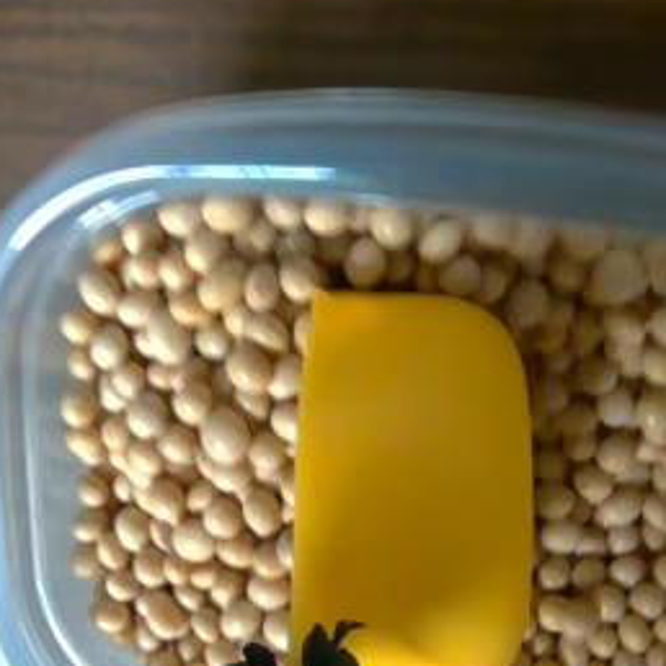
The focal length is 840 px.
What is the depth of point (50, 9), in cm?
17.2
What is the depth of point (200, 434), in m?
0.143
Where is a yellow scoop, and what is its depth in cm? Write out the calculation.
Pixel: (414, 427)
Endpoints: (298, 496), (530, 502)
Size in pixels = √((530 − 298)² + (502 − 496)²) = 232 px
Real size ≈ 3.3 cm
Distance from the camera = focal length × real size / size in pixels = 840 × 3.3 / 232 = 11.9 cm
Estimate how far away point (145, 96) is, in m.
0.175
